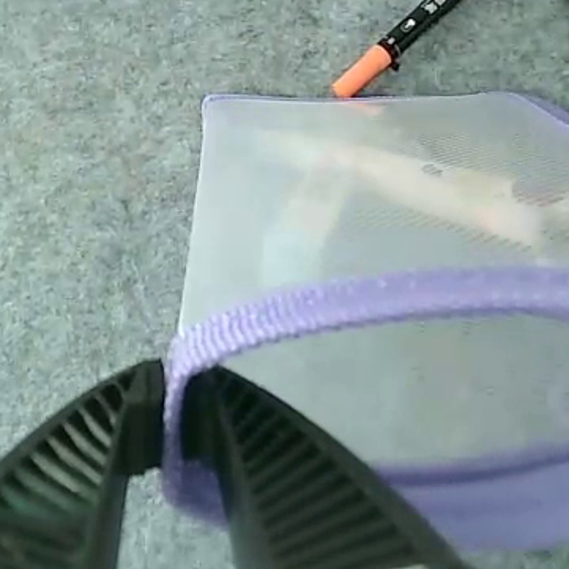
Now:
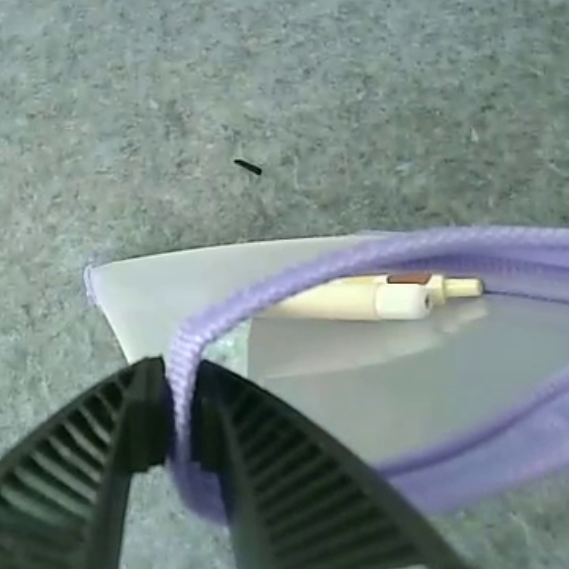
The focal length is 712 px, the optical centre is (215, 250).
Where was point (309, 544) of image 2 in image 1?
on the gripper
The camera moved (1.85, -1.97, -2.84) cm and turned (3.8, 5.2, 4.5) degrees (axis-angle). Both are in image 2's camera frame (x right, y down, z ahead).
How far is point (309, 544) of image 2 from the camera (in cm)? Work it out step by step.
Same point in image 1: it moves with the camera, so can't triangulate
Estimated depth ≈ 8.4 cm
